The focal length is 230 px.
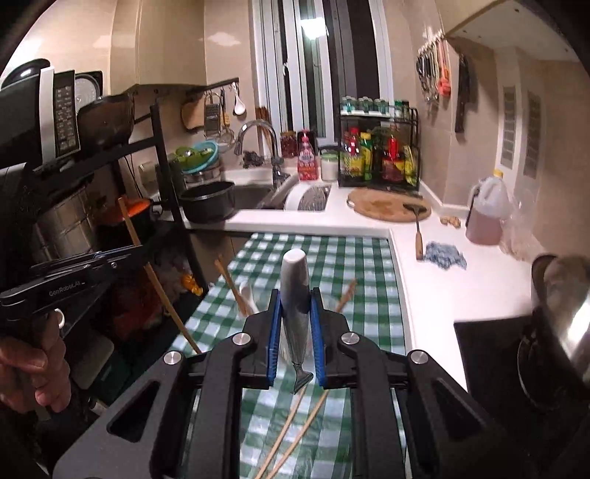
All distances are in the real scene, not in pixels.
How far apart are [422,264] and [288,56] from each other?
1297mm

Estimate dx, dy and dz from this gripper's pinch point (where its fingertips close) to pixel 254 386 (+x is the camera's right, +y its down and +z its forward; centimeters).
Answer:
(-1.5, 1.4, -6.4)

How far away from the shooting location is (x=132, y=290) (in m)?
0.703

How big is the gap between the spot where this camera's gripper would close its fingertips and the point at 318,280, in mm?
465

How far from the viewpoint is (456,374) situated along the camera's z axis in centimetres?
25.6

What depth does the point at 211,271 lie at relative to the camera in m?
1.008

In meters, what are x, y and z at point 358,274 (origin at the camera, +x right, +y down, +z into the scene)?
(0.175, 0.090, 0.595)

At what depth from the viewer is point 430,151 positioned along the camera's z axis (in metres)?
0.788

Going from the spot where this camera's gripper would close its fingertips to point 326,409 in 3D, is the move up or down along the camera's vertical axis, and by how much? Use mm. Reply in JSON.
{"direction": "down", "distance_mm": 243}

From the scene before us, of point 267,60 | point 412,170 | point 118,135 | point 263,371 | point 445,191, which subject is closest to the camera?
point 263,371

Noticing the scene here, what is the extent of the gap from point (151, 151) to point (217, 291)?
3.190 feet

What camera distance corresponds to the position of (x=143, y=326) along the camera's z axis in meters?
0.731

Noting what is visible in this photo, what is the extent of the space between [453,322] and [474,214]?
41.4 cm

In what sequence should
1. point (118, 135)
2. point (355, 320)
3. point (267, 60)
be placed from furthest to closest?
point (267, 60), point (118, 135), point (355, 320)

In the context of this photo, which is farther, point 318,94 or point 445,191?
point 318,94

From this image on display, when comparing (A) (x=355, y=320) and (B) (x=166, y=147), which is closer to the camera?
(A) (x=355, y=320)

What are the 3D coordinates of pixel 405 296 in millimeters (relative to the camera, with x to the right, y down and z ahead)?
(239, 118, 436)

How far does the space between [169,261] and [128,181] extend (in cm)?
45.7

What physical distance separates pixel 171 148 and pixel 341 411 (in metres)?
1.500

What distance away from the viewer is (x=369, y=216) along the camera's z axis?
770 millimetres

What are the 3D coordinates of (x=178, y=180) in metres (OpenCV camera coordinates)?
(-0.559, -0.293, 0.963)

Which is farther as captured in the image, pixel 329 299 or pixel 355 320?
pixel 329 299

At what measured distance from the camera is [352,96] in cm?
105.0

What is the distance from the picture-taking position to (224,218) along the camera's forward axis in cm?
83.3

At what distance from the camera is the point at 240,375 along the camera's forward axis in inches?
2.55

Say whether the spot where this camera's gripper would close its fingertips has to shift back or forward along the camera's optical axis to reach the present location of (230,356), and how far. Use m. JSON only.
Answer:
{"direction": "back", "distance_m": 0.061}

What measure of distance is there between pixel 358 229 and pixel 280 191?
0.403 meters
